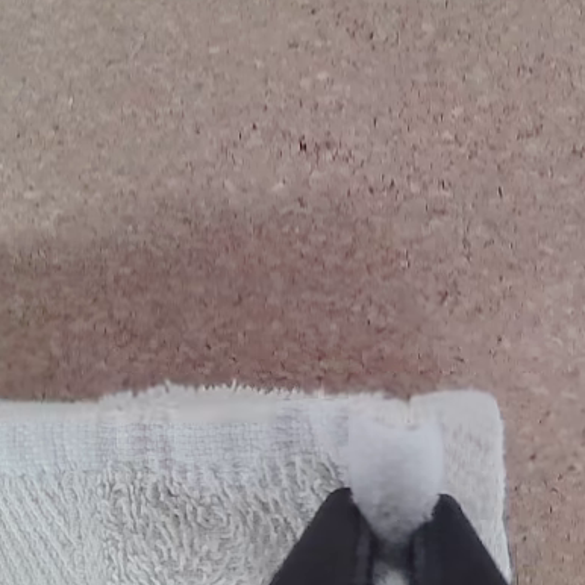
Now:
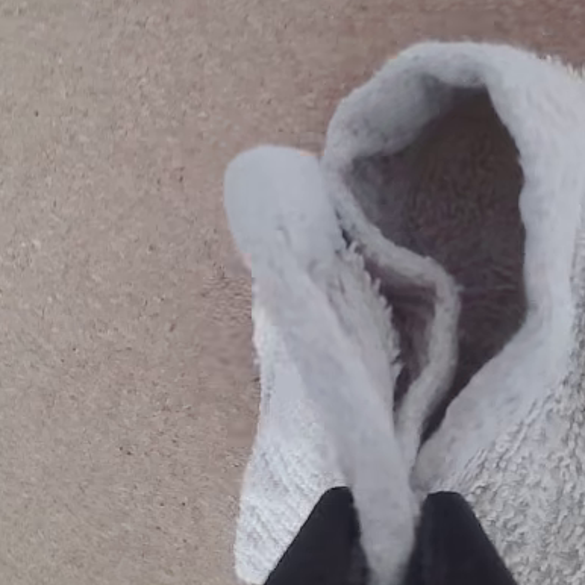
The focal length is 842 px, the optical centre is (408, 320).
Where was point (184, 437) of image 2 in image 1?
out of view
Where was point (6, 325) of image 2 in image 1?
out of view
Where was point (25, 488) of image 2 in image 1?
out of view
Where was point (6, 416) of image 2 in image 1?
out of view
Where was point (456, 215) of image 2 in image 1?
out of view
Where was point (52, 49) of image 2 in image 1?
out of view
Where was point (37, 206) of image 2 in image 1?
out of view
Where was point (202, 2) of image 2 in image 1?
out of view
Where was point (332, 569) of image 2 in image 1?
on the gripper
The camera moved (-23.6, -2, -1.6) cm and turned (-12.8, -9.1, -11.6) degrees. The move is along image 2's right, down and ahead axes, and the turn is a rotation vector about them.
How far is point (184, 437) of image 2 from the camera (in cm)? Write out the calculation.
Match in image 1: out of view, so can't triangulate
Estimated depth ~ 18.5 cm
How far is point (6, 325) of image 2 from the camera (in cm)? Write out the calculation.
Match in image 1: out of view, so can't triangulate
Estimated depth ~ 18.2 cm
